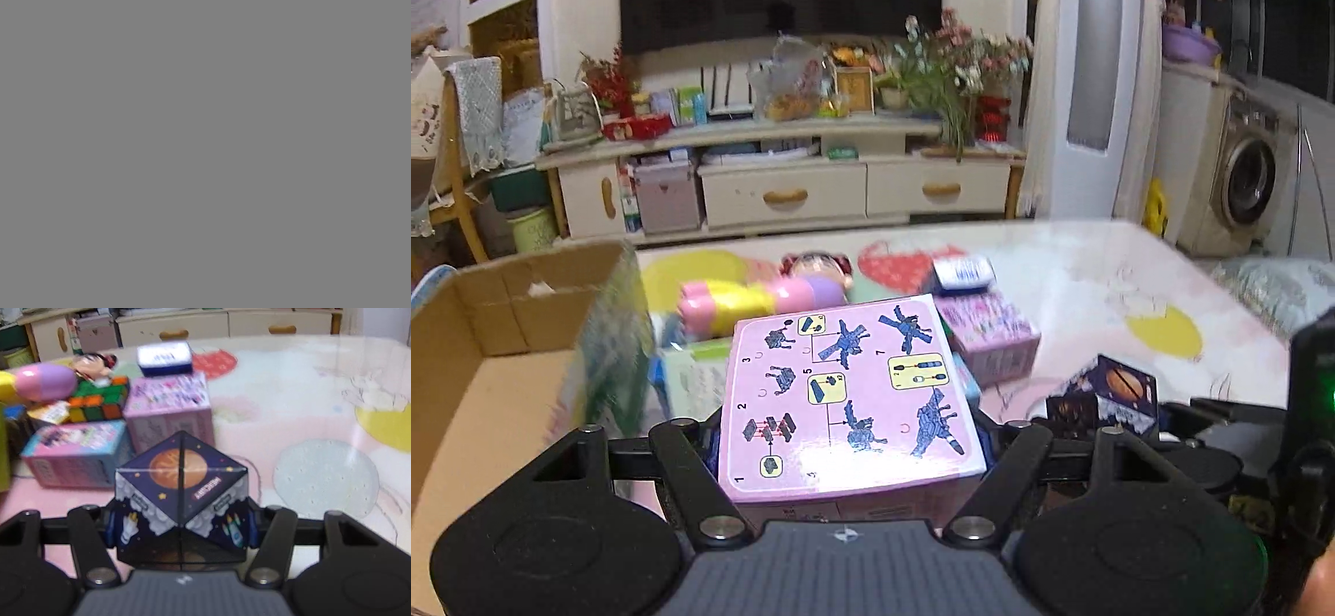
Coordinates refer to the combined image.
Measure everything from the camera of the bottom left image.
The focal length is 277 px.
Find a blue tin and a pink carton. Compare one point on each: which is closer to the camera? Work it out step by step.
Blue tin: at (165, 356), depth: about 23.6 cm
Pink carton: at (167, 407), depth: about 19.4 cm
Depths: 19.4 < 23.6
Closer: pink carton
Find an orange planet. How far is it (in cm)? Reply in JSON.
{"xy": [181, 477], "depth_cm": 10.1}
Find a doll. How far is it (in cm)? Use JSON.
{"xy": [95, 364], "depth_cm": 31.0}
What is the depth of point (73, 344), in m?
1.299
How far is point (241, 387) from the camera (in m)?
0.298
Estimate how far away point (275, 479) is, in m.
0.185
